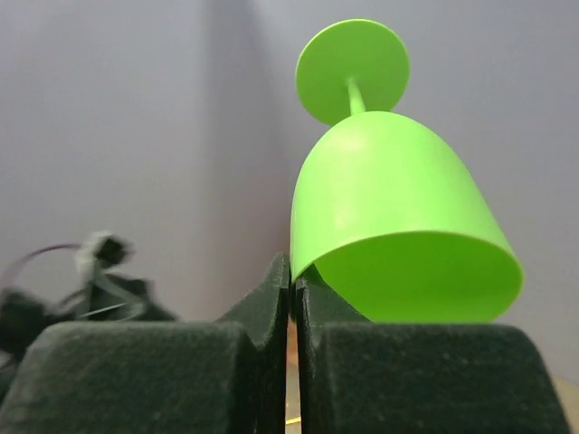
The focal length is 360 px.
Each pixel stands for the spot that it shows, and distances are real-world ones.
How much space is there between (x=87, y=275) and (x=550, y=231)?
0.745 meters

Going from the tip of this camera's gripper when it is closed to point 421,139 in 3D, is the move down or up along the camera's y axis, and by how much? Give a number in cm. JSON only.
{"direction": "up", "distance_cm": 4.8}

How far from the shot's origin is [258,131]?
3.308ft

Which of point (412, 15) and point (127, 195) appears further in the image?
point (127, 195)

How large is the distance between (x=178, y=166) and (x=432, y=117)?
58.6 centimetres

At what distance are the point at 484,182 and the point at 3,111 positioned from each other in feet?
2.951

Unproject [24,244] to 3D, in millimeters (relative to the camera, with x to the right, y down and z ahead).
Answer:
(-529, 45, 685)

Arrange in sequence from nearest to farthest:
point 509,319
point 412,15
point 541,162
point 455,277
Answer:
point 455,277
point 541,162
point 412,15
point 509,319

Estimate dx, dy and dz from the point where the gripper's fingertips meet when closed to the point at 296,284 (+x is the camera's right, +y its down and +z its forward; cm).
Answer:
(0.1, 0.3, -4.1)

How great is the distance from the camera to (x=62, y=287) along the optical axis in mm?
739

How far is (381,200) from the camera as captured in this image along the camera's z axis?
11.3 centimetres

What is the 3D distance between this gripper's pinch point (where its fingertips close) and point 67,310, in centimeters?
40.1

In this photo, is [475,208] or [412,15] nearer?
[475,208]

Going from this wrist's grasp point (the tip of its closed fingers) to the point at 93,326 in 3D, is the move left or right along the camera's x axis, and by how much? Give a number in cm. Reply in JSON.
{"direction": "left", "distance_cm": 1.9}

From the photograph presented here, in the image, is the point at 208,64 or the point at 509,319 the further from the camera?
the point at 208,64

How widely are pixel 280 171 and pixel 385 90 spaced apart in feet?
2.879

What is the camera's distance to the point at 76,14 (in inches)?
27.02

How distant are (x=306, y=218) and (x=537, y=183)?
0.632 metres

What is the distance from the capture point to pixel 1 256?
0.663 meters

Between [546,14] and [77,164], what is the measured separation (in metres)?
0.853

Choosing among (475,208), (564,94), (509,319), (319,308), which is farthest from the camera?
(509,319)

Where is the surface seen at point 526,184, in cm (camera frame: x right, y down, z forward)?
(40.6, -6.5, 61.9)

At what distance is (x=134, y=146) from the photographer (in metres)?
0.793

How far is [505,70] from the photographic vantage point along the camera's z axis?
0.562 m

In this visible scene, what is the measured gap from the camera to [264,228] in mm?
1083

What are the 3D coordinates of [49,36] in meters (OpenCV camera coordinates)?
(-0.467, -0.351, 0.665)

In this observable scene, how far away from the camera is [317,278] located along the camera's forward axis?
0.367ft
